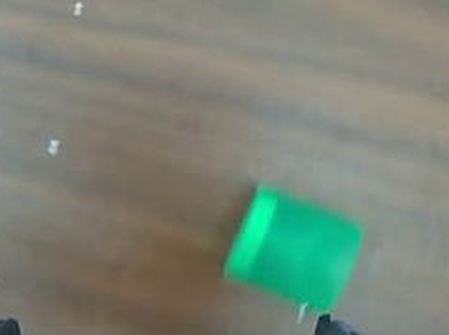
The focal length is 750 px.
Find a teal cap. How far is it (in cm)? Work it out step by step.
Location: (297, 247)
Edge pixels: (239, 229), (351, 270)
Size in the image = √((351 - 239)² + (270 - 229)²) = 119 px
True size ≈ 3.2 cm
Depth = focal length × true size / size in the image = 750 × 3.2 / 119 = 20.2 cm
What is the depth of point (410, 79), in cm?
20.6
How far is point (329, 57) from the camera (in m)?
0.204
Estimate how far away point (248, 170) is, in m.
0.208
